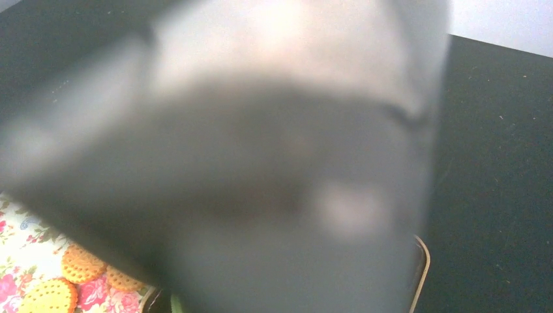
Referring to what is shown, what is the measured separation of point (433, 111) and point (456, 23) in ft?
0.72

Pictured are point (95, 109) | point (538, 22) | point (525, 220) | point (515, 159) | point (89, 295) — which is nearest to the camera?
point (89, 295)

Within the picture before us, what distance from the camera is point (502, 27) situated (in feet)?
1.54

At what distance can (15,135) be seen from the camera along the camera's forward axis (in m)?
0.37

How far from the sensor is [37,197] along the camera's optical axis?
322mm

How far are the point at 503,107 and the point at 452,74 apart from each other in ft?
0.28

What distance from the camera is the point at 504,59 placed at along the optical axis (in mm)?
455

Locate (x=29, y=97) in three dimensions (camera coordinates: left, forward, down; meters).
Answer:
(0.359, 0.412, -0.088)

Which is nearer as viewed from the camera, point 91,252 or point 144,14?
point 91,252

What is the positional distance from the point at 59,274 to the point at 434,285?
371 millimetres

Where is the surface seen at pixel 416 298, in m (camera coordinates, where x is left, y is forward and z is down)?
(-0.137, 0.267, 0.135)

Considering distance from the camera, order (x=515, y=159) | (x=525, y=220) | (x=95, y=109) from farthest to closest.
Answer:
(x=95, y=109)
(x=515, y=159)
(x=525, y=220)

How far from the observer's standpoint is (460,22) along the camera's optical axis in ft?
1.60

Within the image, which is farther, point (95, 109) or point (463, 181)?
point (95, 109)

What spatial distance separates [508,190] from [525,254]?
7.5cm

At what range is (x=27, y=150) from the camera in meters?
0.36

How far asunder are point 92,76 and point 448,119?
527 mm

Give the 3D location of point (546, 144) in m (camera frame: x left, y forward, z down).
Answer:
(-0.355, 0.363, -0.017)

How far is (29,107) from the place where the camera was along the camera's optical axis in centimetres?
40.0

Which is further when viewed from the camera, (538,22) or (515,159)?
(538,22)

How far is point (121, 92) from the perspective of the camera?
0.41m

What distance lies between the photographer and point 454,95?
41.0 centimetres

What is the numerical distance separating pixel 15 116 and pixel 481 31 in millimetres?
748
